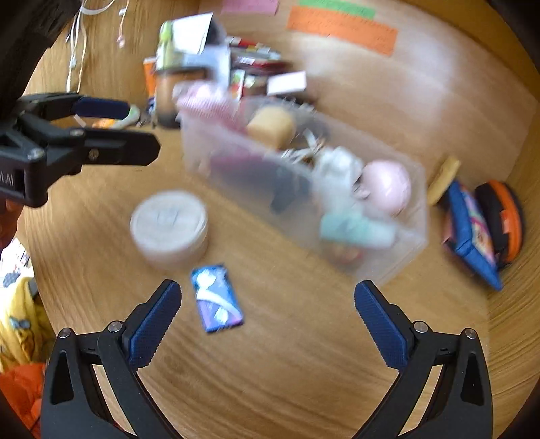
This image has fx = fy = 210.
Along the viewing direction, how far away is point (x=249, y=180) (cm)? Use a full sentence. From the viewpoint of this photo, point (x=249, y=180) is 18.2cm away.
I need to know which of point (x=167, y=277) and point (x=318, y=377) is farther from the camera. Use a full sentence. When point (x=167, y=277) and point (x=318, y=377) are compared by camera distance, the farther is point (x=167, y=277).
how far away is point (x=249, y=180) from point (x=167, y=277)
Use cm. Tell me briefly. Straight-line distance, point (x=167, y=277) to point (x=249, y=180): 10.8cm.
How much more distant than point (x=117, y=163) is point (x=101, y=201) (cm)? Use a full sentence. Along the optical axis, point (x=101, y=201) is offset behind point (x=117, y=163) by 10.6cm.
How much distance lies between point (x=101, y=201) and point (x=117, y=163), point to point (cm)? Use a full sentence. The real-world distance between point (x=101, y=201) and point (x=117, y=163) is approximately 16.0cm.
